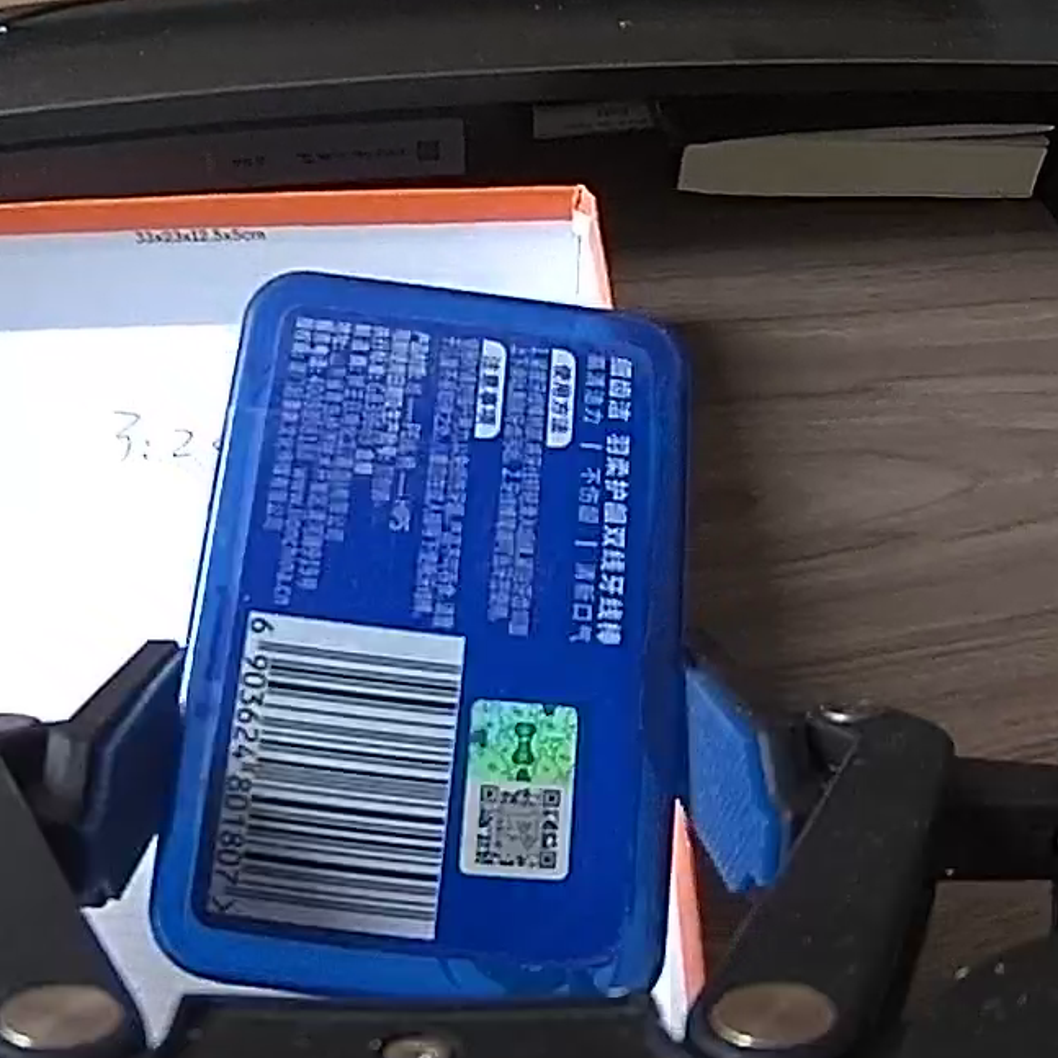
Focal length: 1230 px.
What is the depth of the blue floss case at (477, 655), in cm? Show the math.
True size: about 5.2 cm
Edges: (193, 619), (687, 682)
Size in the image = sqrt((687 - 193)^2 + (682 - 619)^2) = 498 px
Depth = focal length * true size / size in the image = 1230 * 5.2 / 498 = 12.8 cm
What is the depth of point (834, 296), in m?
0.392
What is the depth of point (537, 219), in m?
0.358
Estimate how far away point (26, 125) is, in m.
0.360
